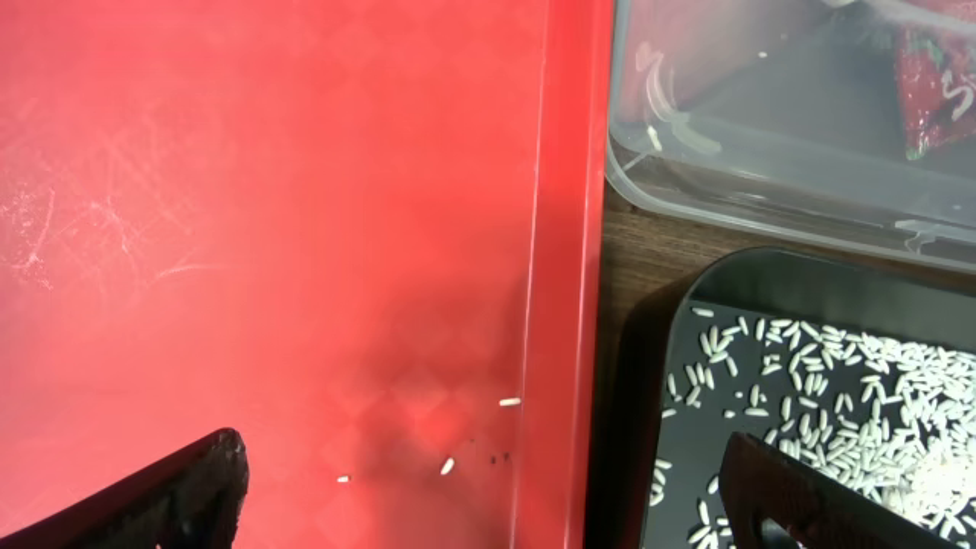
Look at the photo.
The Euclidean distance from the gripper fingertips to the shiny red crinkled wrapper at (937, 52) is 20.7 centimeters.
